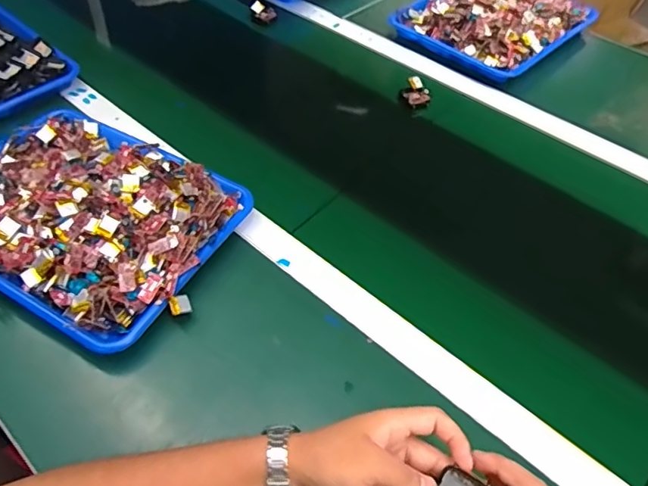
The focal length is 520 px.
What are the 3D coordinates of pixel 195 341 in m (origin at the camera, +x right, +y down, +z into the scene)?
(-0.125, 0.096, 0.502)

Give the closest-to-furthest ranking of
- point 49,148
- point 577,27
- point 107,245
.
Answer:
1. point 107,245
2. point 49,148
3. point 577,27

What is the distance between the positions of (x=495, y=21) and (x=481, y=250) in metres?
0.666

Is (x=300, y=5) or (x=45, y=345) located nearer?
(x=45, y=345)

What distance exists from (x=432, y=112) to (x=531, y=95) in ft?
0.522

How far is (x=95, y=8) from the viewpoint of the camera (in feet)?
4.783

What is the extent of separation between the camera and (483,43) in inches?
32.77

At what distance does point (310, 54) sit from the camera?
1.322 m

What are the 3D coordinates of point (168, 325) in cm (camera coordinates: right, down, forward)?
(-15.3, 8.1, 50.4)

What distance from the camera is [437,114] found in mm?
778

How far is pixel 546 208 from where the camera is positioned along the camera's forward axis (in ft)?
4.249

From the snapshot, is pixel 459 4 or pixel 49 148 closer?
pixel 49 148

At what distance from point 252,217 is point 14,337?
281 mm

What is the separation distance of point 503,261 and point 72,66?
1080 mm

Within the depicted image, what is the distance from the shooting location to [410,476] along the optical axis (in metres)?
0.379

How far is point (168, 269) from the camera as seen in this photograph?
0.523 m

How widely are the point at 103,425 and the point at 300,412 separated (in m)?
0.176

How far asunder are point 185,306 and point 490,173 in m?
1.001

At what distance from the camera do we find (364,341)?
1.711 feet

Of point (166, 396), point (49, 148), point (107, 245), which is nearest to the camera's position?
point (166, 396)

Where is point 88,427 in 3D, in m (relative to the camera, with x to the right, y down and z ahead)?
(-0.210, 0.164, 0.452)

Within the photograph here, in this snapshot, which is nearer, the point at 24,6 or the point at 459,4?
the point at 459,4

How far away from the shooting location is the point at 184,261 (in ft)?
1.708
